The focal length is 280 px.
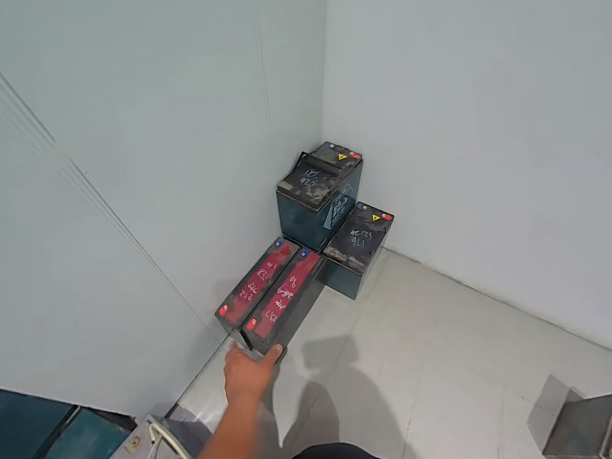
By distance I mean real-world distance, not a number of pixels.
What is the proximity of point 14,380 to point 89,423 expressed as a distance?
0.326 metres

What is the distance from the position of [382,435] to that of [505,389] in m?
0.340

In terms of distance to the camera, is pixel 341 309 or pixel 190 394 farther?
pixel 341 309

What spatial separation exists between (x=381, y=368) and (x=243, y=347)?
1.222ft

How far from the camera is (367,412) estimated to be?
674 millimetres

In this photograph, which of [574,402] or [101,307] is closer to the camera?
[101,307]

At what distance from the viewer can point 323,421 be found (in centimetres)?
67.3

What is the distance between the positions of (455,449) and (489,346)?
0.274 m

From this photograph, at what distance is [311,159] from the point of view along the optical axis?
70.6 centimetres

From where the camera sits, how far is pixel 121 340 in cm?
48.7

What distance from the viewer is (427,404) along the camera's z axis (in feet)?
2.291

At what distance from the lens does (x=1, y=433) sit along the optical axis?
0.468 meters

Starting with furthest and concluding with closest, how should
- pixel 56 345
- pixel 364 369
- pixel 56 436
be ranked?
pixel 364 369, pixel 56 436, pixel 56 345

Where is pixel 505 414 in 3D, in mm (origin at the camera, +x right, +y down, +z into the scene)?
(485, 448, 677)

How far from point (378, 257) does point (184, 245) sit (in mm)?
613

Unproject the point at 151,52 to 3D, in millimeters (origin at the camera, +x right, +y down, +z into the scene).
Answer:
(-278, -318, 500)

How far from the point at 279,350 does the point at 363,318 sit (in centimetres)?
32.3

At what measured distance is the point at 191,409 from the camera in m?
0.691

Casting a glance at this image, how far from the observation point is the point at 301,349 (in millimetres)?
766

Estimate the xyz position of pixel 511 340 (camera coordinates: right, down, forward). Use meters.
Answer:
(0.571, 0.307, 0.776)

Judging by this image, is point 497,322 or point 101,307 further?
point 497,322

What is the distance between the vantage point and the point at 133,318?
0.503 meters

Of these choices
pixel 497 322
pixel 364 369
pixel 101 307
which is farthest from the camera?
pixel 497 322
